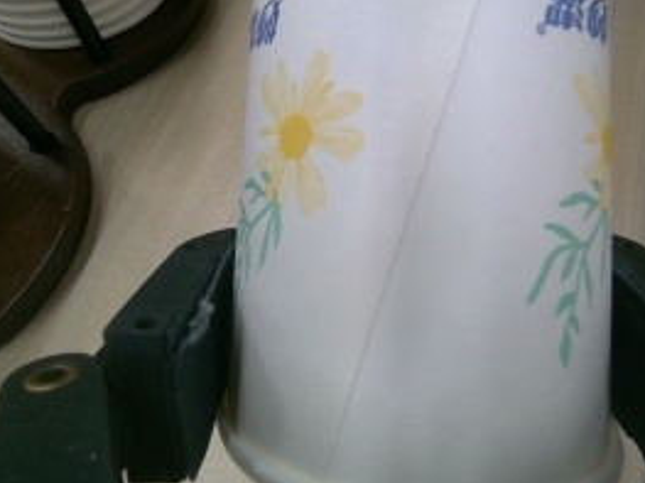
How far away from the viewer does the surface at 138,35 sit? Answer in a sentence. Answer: The scene depth at the surface at 138,35 is 18.6 cm.
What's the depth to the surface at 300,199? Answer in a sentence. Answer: From the viewpoint of this photo, the surface at 300,199 is 6.0 cm away.
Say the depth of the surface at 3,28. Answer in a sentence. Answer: The distance between the lens and the surface at 3,28 is 18.1 cm.
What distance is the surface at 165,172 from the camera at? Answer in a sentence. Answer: The surface at 165,172 sits 17.5 cm from the camera.
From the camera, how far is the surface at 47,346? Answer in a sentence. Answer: From the lens, the surface at 47,346 is about 15.3 cm away.
